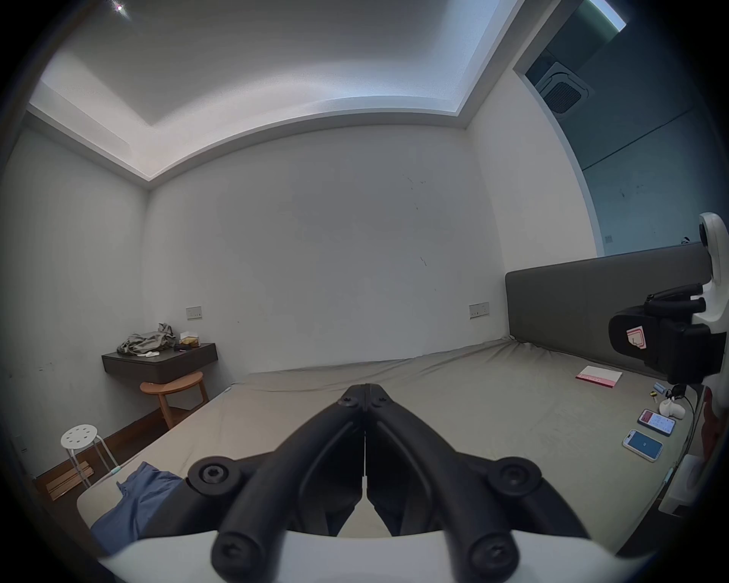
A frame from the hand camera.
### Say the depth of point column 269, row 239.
Relative to the camera, point column 269, row 239 sits at a depth of 55in.

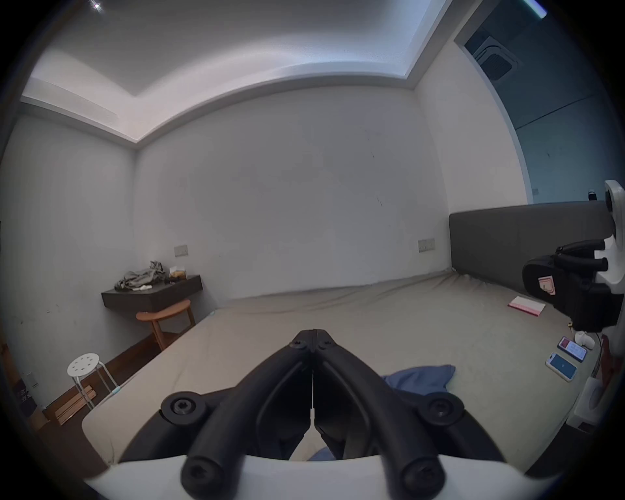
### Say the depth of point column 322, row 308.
Relative to the camera, point column 322, row 308 sits at a depth of 43in.

